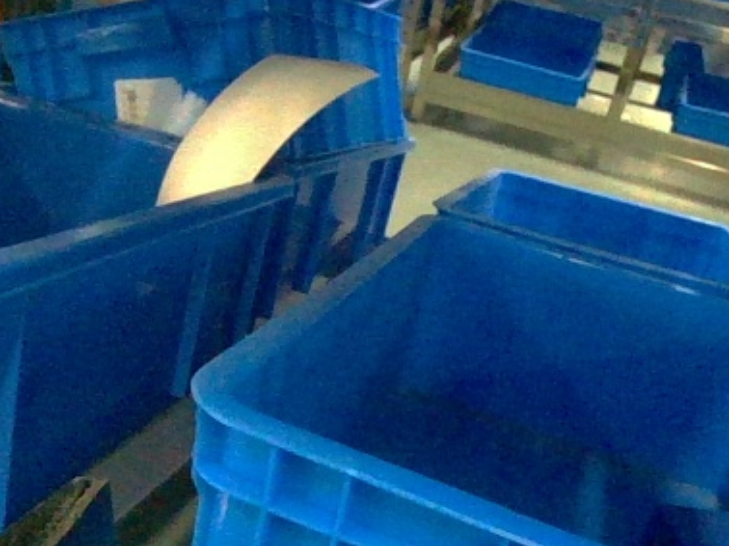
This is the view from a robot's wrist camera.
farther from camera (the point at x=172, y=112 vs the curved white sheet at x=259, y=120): the point at x=172, y=112
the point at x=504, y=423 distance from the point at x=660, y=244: 45.5 cm
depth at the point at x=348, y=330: 44.8 cm
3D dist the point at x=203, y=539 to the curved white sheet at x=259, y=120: 43.3 cm
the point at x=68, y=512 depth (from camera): 8.8 cm
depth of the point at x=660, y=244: 100.6 cm
